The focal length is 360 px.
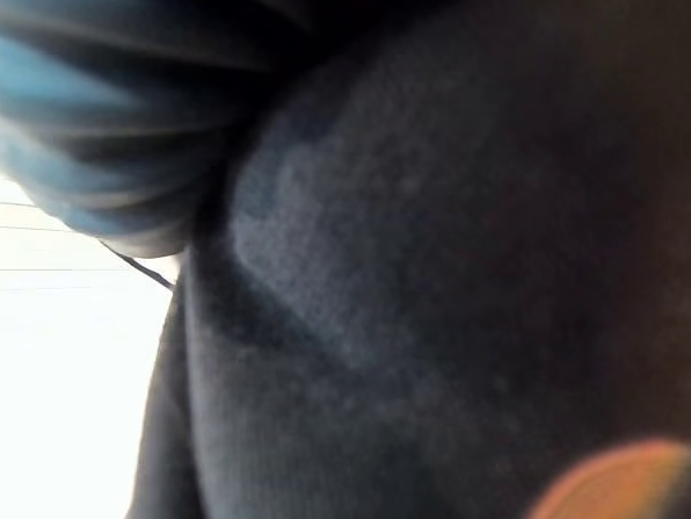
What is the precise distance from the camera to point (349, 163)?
79mm

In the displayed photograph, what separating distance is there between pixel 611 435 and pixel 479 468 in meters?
0.025

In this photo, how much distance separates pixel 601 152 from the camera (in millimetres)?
71

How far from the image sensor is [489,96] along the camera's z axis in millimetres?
73

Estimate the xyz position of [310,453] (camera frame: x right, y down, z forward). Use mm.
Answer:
(-7, 40, 74)

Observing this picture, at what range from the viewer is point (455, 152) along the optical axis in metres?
0.074

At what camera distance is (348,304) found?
0.255 feet

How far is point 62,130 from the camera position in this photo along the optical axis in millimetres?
73

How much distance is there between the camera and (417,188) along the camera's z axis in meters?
0.076

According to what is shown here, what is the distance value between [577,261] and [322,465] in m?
0.064

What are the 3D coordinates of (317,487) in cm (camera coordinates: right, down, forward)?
(-0.6, 4.6, 7.2)

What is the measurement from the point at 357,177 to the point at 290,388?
48mm

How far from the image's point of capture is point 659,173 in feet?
0.226

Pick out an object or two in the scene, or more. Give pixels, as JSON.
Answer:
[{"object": "cloth", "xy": [443, 269]}]

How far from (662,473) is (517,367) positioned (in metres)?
0.029
